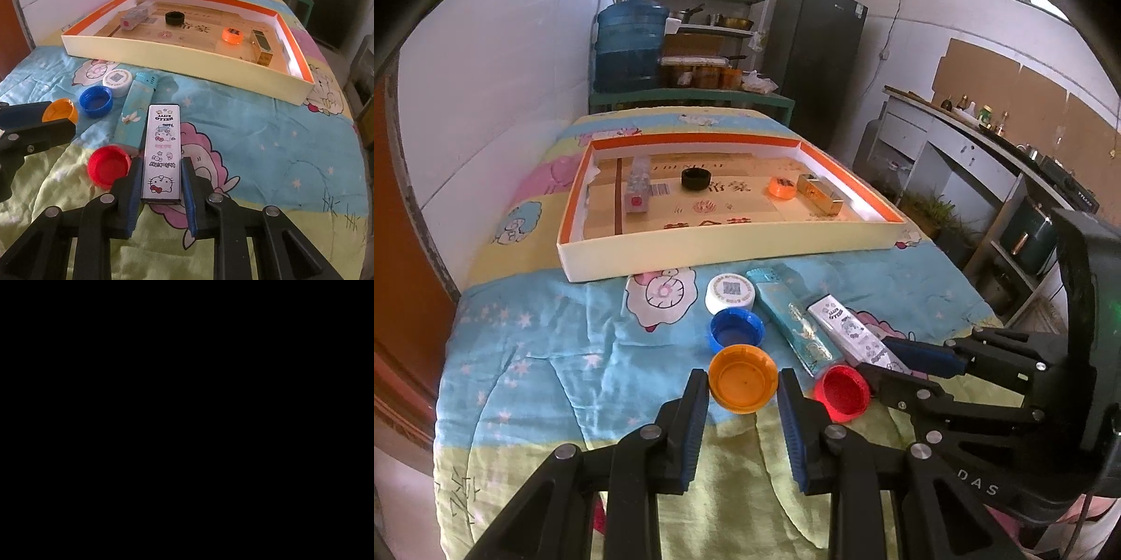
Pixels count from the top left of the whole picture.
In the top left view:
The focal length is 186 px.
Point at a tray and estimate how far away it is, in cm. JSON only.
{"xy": [185, 59], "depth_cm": 17.4}
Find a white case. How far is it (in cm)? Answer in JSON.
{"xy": [162, 152], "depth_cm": 12.5}
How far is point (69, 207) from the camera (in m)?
0.108
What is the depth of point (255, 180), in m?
0.119
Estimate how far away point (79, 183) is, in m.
0.120
